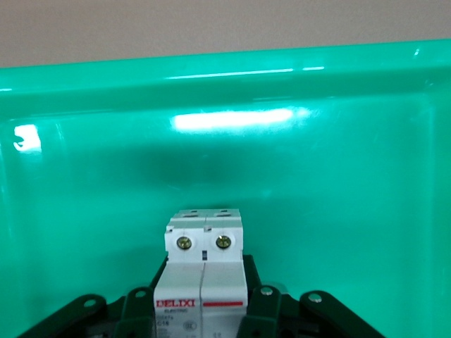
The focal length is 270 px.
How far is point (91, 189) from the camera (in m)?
0.181
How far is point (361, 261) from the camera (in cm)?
19.2
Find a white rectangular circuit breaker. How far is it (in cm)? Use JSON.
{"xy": [201, 290], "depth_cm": 10.7}
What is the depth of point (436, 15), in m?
0.174
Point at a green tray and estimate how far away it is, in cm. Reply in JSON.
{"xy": [323, 141], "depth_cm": 18.1}
